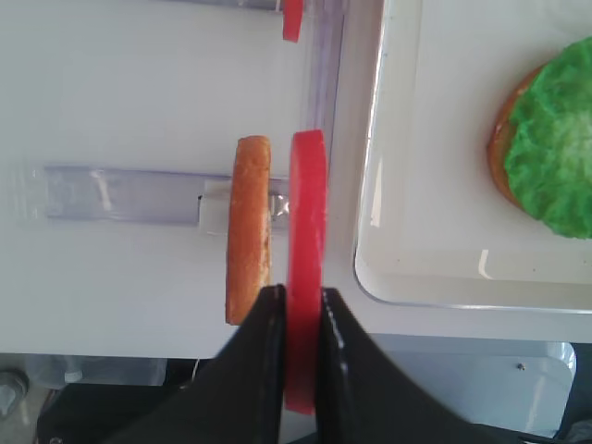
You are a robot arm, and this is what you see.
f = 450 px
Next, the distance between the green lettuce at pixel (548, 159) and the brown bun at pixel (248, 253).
Around 19.0 cm

